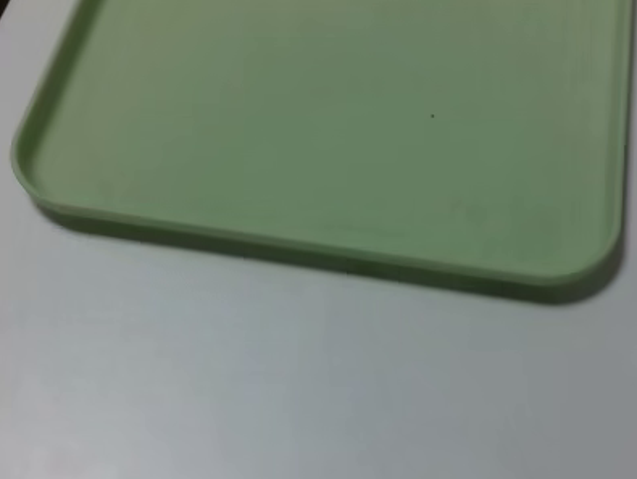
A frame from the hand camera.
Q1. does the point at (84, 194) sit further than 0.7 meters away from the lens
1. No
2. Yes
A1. 1

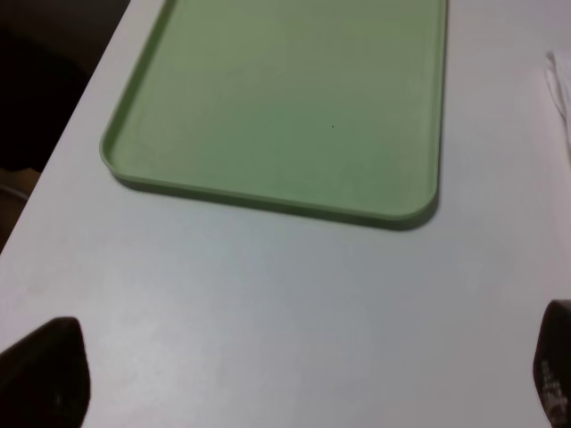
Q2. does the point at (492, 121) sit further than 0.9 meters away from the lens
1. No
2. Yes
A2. 1

